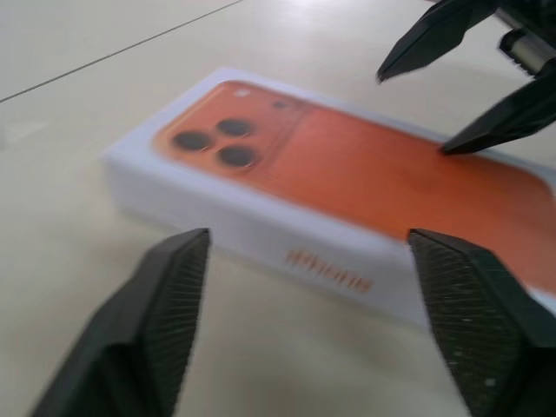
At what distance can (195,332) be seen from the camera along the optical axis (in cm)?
8.4

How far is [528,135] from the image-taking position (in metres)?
0.143

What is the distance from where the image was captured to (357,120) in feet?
0.571

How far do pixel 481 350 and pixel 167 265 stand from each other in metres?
0.065

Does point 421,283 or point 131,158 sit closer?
point 421,283

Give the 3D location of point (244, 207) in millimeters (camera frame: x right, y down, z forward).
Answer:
(-12, -1, 123)

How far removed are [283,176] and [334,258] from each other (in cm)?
3.8

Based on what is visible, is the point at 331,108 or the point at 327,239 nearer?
the point at 327,239

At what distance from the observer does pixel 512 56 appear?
6.67 inches

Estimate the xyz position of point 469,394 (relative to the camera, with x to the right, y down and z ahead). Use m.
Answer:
(0.038, 0.037, 0.068)

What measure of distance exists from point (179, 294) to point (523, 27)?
7.53 inches

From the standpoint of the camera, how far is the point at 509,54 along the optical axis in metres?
0.171

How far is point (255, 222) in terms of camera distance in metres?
0.125

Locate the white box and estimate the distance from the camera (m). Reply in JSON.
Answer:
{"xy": [217, 203], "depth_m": 0.127}

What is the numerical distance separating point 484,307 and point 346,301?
71 mm

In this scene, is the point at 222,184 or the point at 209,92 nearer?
the point at 222,184

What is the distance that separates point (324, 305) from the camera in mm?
131

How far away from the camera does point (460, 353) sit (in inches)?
2.83
